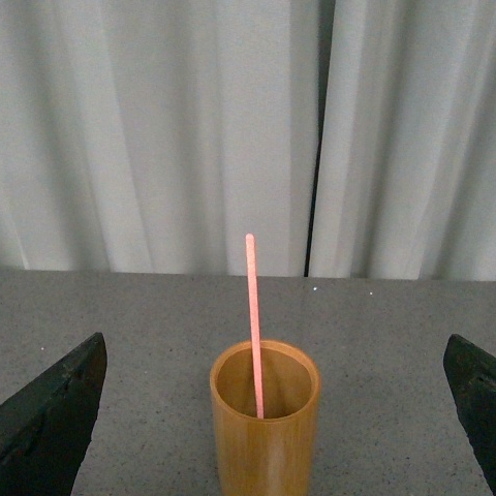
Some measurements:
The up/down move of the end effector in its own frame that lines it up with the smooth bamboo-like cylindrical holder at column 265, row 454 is 18.9 centimeters down.
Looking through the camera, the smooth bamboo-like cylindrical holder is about 28.0 centimeters away.
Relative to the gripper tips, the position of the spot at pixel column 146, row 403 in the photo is lower.
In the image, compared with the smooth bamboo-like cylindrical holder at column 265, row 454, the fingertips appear higher.
